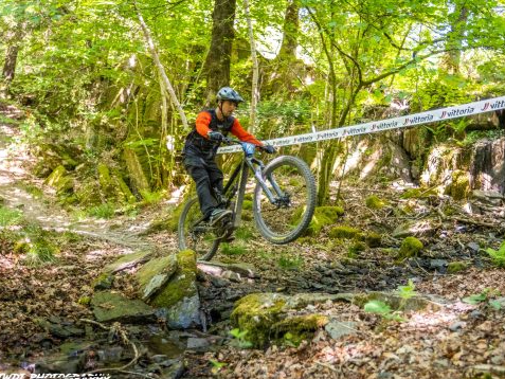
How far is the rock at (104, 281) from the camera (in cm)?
610.5
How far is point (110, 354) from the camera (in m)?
4.379
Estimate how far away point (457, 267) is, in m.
6.996
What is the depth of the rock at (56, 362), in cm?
388.9
